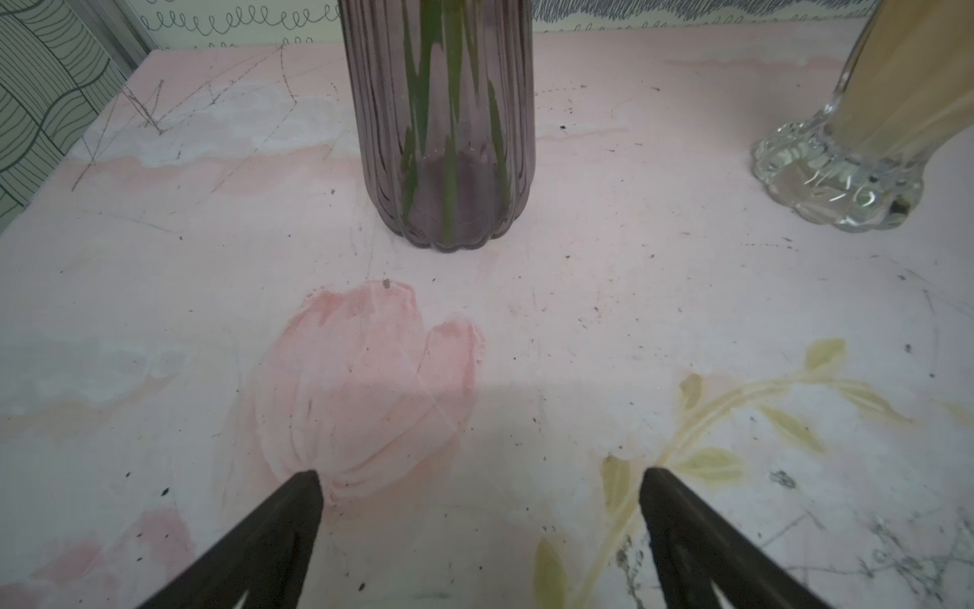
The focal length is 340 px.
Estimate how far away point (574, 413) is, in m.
0.16
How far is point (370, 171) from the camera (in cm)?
17.6
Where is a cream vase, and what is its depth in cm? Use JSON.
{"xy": [854, 133], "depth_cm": 19.4}
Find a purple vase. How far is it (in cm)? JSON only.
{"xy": [447, 133], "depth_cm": 14.9}
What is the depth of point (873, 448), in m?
0.15
